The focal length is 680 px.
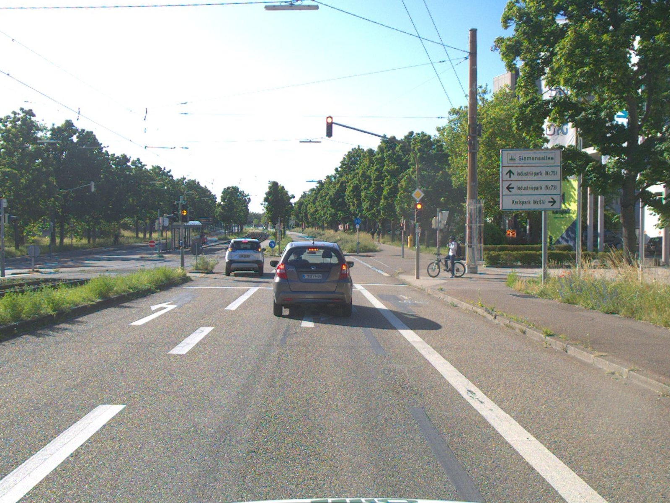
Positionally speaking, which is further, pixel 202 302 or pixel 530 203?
pixel 530 203

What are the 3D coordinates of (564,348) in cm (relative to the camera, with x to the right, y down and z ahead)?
(348, 140, 1027)

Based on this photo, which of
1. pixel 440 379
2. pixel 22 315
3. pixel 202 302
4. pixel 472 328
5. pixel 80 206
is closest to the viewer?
pixel 440 379

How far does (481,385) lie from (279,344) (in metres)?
3.56

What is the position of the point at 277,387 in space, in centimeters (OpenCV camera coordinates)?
(-60, 136, 711)

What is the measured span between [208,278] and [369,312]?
13.7m

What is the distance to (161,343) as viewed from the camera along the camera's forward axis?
398 inches

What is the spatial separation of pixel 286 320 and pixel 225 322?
1270 millimetres

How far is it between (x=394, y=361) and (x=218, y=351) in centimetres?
248

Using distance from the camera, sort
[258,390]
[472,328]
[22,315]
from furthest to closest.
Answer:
[472,328] → [22,315] → [258,390]

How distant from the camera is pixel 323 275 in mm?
13811

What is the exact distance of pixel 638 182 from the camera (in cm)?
2196

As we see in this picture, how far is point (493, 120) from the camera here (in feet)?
209

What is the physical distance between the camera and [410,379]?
25.7 ft

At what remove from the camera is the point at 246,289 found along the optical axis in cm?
2160

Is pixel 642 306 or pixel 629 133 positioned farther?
pixel 629 133

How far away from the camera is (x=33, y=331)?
36.9ft

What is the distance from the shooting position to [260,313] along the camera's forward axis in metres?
14.6

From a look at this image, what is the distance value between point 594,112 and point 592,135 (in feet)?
4.14

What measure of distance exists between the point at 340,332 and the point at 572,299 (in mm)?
8028

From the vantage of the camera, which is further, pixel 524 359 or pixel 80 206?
pixel 80 206

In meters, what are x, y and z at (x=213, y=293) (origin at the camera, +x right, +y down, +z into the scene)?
(-3.52, 1.17, 19.66)

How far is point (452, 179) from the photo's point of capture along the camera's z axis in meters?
69.4
